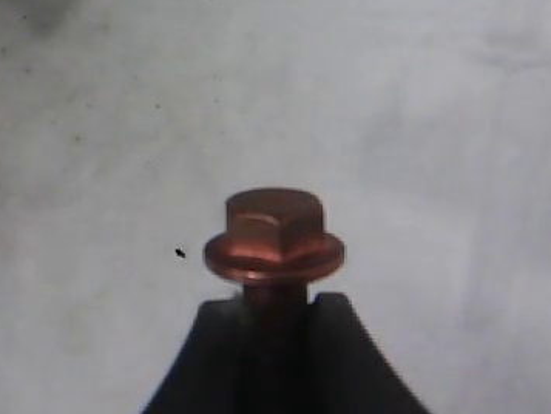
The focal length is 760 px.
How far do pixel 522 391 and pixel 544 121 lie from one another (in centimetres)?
7.3

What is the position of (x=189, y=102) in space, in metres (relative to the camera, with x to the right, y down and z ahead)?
(-0.026, -0.031, 0.222)

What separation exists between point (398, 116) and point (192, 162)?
0.062 meters

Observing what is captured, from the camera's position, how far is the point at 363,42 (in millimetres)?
212

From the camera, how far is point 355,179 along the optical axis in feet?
0.707

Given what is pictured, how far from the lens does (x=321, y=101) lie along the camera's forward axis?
215 mm

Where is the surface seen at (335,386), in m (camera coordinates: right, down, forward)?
(0.007, 0.021, 0.091)

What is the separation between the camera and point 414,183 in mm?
213

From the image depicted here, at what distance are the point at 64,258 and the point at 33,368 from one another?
34 millimetres

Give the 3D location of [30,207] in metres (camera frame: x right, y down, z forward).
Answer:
(-0.075, 0.000, 0.232)

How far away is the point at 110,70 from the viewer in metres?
0.225

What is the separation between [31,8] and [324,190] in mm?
105

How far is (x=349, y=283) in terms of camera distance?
0.219 meters

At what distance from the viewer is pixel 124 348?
9.11 inches

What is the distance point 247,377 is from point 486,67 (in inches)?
5.30

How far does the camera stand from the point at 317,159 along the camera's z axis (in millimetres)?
217

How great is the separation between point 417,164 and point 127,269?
91 millimetres

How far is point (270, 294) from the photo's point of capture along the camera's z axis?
0.100 metres
